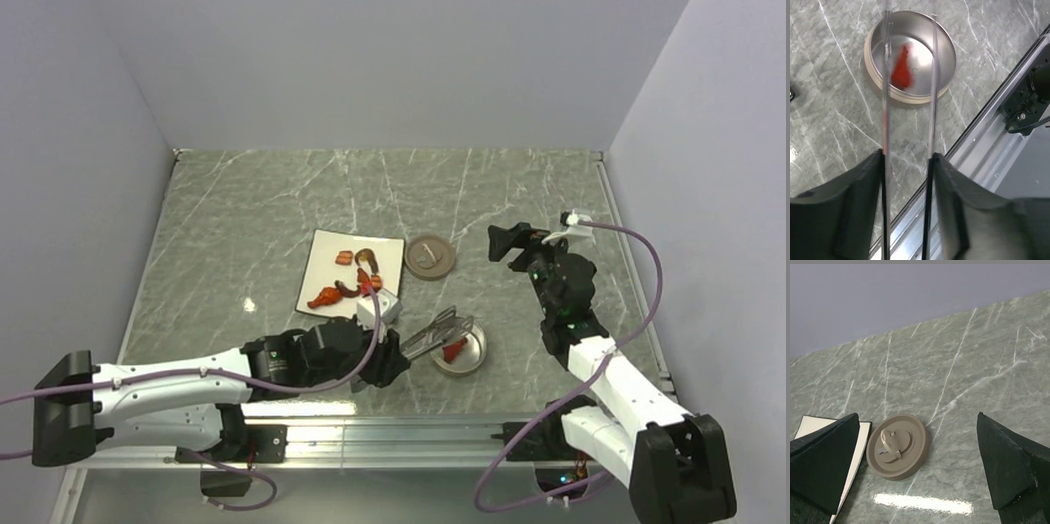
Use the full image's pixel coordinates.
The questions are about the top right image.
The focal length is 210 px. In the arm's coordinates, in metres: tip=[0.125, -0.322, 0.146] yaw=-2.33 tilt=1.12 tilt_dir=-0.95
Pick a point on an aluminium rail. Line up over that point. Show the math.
Aluminium rail: at (998, 145)
Where the gripper would land: (874, 164)
Error right in the image ≈ 0.194 m
Error up in the image ≈ 0.034 m
Image right, in the arm's axes = (cos(yaw), sin(yaw)) = (cos(-2.33), sin(-2.33)) = (-0.688, -0.725)
Image up, in the arm's axes = (-sin(yaw), cos(yaw)) = (0.725, -0.688)
Move = error right × image right + error up × image up = 0.194 × (-0.688, -0.725) + 0.034 × (0.725, -0.688) = (-0.109, -0.164) m
Target = tip + move = (0.125, -0.322) + (-0.109, -0.164) = (0.016, -0.486) m
Distance to move = √((-0.109)² + (-0.164)²) = 0.197 m
Already lined up (within 0.02 m)? 0.197 ≥ 0.02, so no
